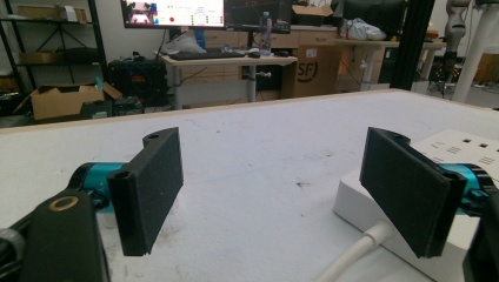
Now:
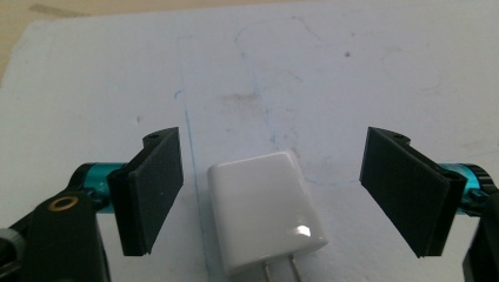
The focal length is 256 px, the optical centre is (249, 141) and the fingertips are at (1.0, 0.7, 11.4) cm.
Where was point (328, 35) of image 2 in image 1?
[207, 125]
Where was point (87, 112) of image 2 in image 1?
[21, 174]
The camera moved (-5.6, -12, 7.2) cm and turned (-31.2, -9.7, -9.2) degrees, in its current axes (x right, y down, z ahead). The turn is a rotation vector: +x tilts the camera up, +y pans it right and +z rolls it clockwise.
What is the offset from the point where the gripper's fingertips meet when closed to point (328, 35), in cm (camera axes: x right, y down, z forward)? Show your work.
Same point in image 1: (207, 125)
Lens distortion: small
Corrected for the turn = (207, 125) rotated by (31.2, 9.7, 9.2) degrees = (264, -40)
Shift in y = -40 - 35 = -75 px
Pixels from centre = -40 - 141 = -181 px
Depth = (focal length * move down - pixels from centre * move ahead) / shift = (256 * (-12) - (-181) * 7.2) / (-75) = (-3072 - (-1303.2)) / (-75) = -1768.8 / (-75) = 23.6 cm
Right of the camera = (x - centre x) * depth / focal length = (328 - 249) * 23.6 / 256 = 7.3 cm
Down from the camera = (y - centre y) * depth / focal length = (35 - 141) * 23.6 / 256 = -9.8 cm
From the fingertips = (right, down, depth) - fingertips = (7.3, -9.8, 23.6) - (1.0, 0.7, 11.4) = (6.3, -10.5, 12.2) cm
Would the fingertips close on that exact spot? no
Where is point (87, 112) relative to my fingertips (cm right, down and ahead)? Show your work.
Same point in image 1: (21, 174)
Lens distortion: small
Corrected for the turn = (21, 174) rotated by (31.2, 9.7, 9.2) degrees = (78, -2)
Shift in y = -2 - 112 = -114 px
Pixels from centre = -2 - 141 = -143 px
Depth = (focal length * move down - pixels from centre * move ahead) / shift = (256 * (-12) - (-143) * 7.2) / (-114) = (-3072 - (-1029.6)) / (-114) = -2042.4 / (-114) = 17.9 cm
Right of the camera = (x - centre x) * depth / focal length = (87 - 249) * 17.9 / 256 = -11.3 cm
Down from the camera = (y - centre y) * depth / focal length = (112 - 141) * 17.9 / 256 = -2.0 cm
From the fingertips = (right, down, depth) - fingertips = (-11.3, -2.0, 17.9) - (1.0, 0.7, 11.4) = (-12.3, -2.7, 6.5) cm
Would the fingertips close on that exact spot? no
